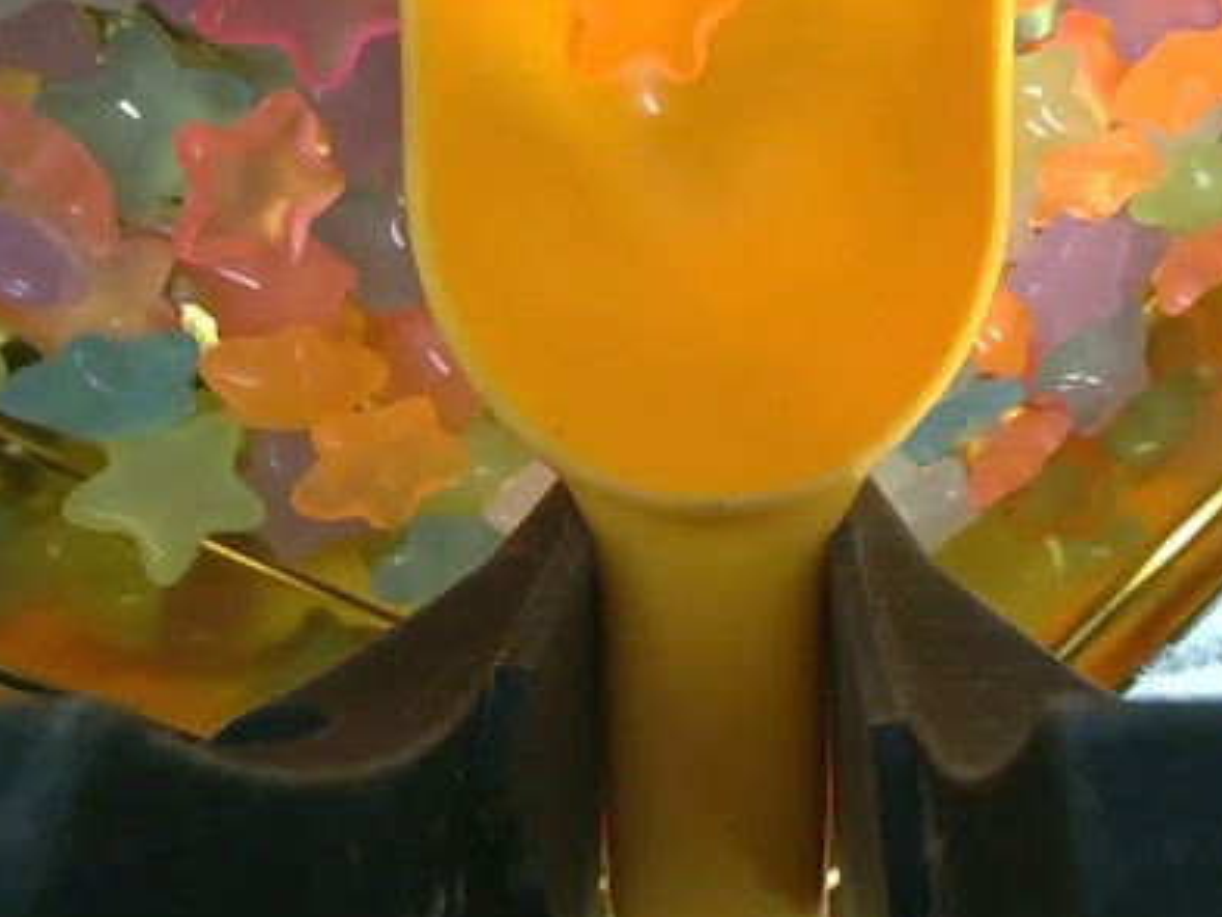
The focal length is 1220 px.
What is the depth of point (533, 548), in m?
0.113
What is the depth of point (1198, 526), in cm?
18.1
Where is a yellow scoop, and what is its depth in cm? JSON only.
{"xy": [710, 287], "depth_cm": 12.3}
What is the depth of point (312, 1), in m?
0.130
